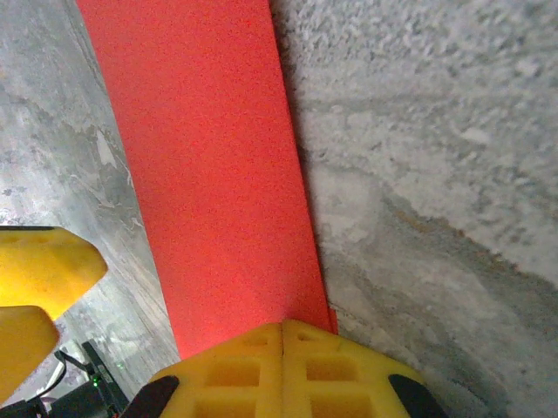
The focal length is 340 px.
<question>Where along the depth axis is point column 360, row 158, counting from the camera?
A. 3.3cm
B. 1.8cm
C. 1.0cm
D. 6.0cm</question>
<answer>D.</answer>
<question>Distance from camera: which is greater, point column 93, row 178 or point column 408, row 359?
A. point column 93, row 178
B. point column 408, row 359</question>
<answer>A.</answer>
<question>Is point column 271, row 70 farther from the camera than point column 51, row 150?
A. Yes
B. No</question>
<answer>B.</answer>
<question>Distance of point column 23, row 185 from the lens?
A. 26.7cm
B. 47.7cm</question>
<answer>B.</answer>
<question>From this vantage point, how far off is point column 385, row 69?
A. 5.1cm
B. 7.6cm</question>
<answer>A.</answer>
